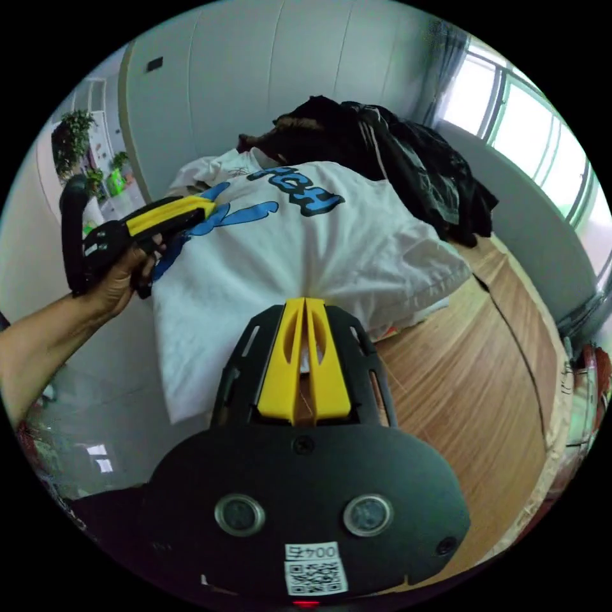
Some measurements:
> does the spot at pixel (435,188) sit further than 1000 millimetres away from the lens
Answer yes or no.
no
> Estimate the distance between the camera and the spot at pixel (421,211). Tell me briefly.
Depth: 427 millimetres.
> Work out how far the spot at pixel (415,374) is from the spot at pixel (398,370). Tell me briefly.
Just about 37 millimetres.
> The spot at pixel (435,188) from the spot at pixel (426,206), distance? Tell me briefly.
Roughly 146 millimetres in a straight line.
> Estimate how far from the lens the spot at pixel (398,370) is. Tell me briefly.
I'd estimate 292 millimetres.
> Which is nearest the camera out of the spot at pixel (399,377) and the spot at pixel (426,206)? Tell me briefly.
The spot at pixel (399,377), by the look of it.
